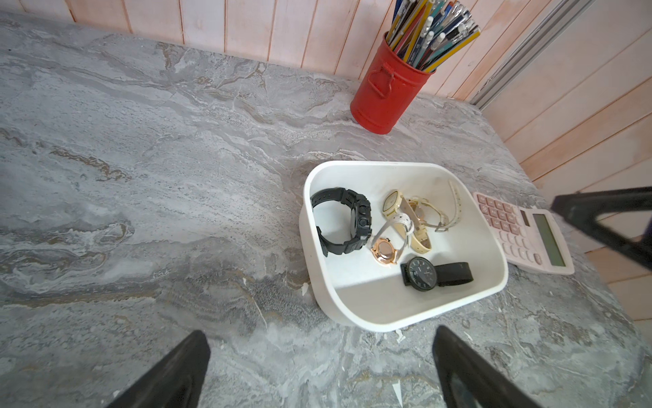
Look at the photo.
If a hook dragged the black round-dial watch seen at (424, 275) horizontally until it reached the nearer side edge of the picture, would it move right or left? right
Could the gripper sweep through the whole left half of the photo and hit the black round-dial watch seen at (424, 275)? no
